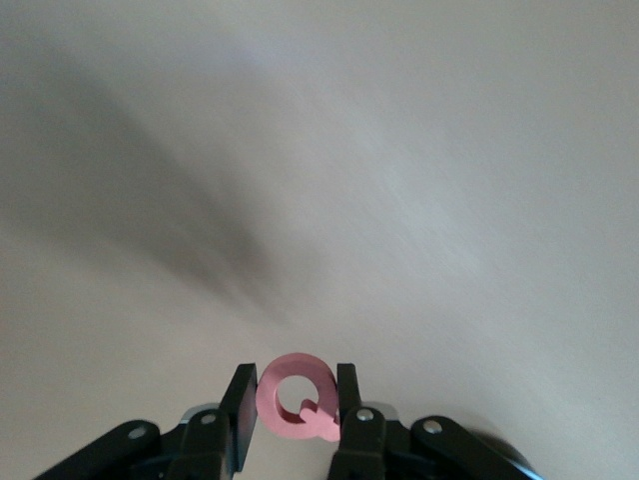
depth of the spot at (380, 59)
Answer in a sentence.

The camera is 0.209 m from the spot at (380, 59).

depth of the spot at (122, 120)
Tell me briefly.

Estimated at 0.204 m.

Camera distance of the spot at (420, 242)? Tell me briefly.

0.238 m or so.

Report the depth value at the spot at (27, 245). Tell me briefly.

Around 0.216 m.

